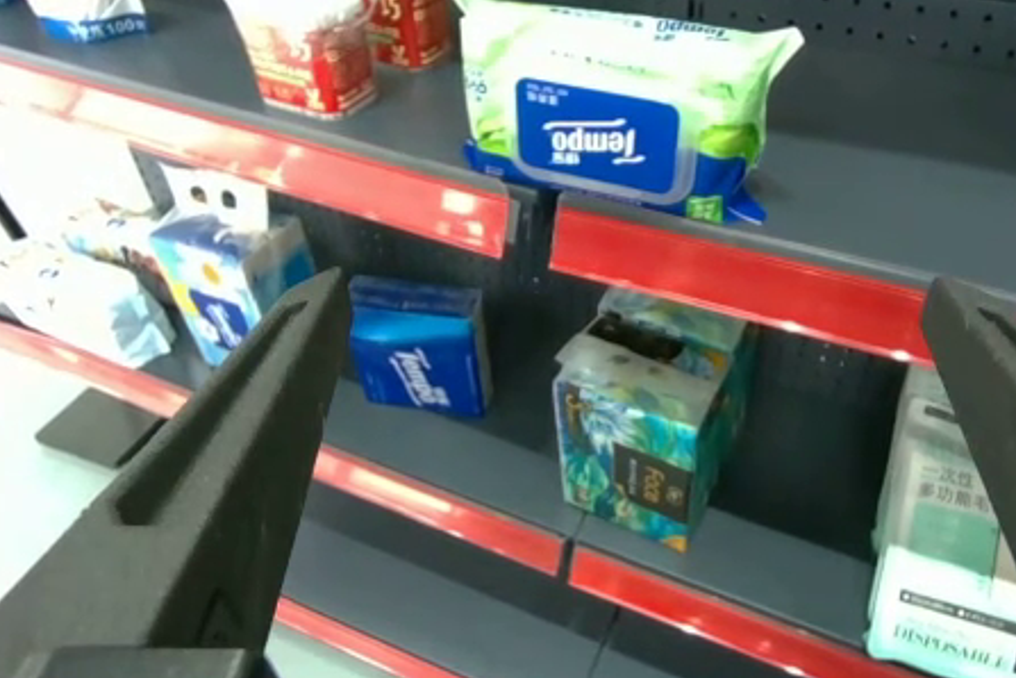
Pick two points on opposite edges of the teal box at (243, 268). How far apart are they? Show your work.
Real size ≈ 14.1 cm
Endpoints: (176, 299), (305, 241)
Size in the image = √((305 - 176)² + (299 - 241)²) = 141 px
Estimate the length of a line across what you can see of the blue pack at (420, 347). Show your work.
Real size ≈ 12.8 cm
Endpoints: (420, 285), (420, 406)
Size in the image = 406 - 285 = 121 px
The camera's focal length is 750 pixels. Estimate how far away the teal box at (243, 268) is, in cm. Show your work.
Depth = focal length × real size / size in the image = 750 × 14.1 / 141 = 75.0 cm
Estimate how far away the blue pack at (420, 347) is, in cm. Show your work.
Depth = focal length × real size / size in the image = 750 × 12.8 / 121 = 79.3 cm
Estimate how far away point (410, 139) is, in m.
0.483
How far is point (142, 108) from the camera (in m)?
0.545
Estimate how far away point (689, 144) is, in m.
0.398
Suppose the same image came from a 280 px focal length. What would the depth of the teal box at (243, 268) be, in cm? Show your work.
Depth = focal length × real size / size in the image = 280 × 14.1 / 141 = 28.0 cm
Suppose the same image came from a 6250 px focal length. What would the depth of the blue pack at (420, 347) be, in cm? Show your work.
Depth = focal length × real size / size in the image = 6250 × 12.8 / 121 = 661.2 cm
